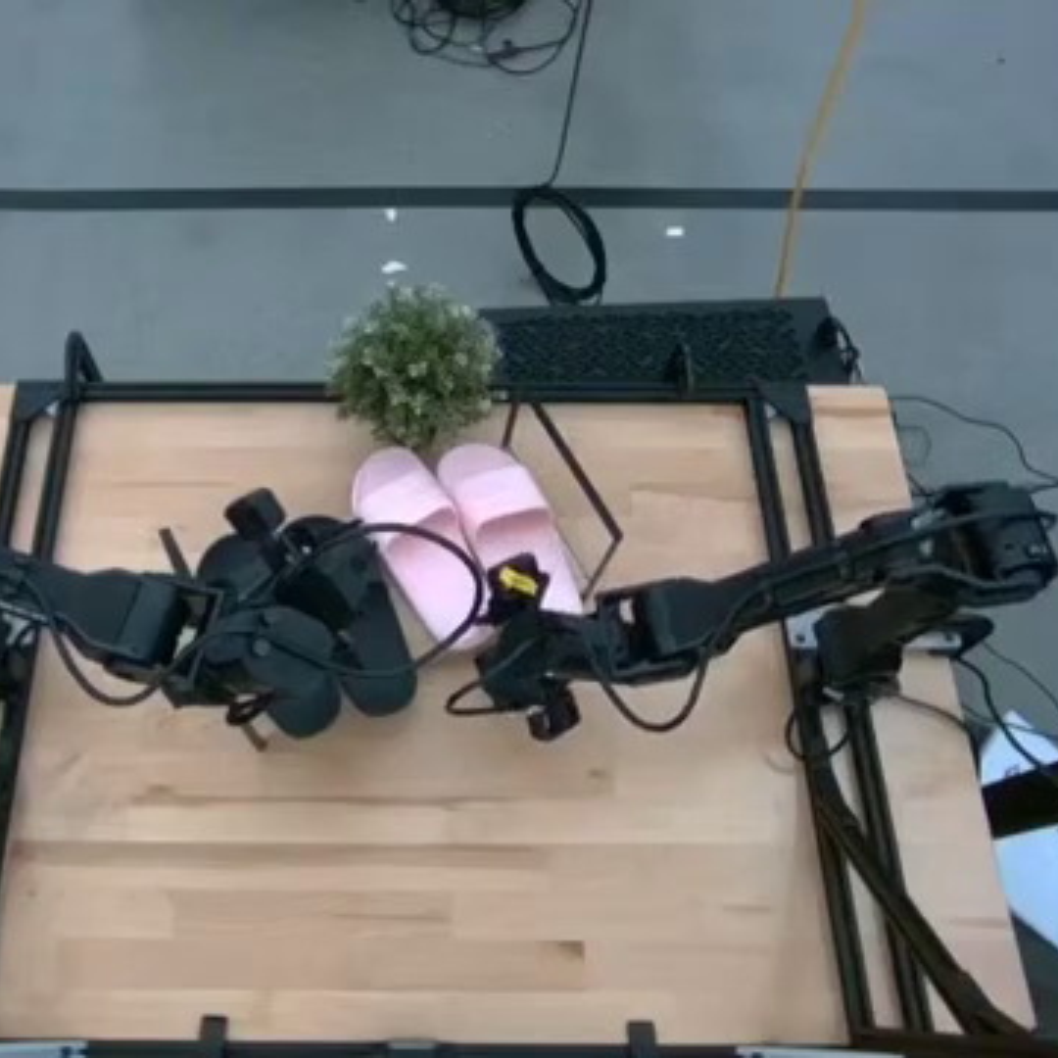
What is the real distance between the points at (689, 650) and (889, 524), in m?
0.179
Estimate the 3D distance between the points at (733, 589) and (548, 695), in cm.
23.8
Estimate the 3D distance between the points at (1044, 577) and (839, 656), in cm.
25.0
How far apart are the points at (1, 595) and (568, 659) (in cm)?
43.9
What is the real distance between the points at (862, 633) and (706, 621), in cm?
22.8
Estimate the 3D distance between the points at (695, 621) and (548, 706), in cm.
20.3
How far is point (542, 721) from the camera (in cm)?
90.6
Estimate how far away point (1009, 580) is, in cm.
67.0
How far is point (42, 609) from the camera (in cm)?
65.9
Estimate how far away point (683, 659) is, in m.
0.765
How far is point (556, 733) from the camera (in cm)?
91.3
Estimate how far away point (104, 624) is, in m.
0.663
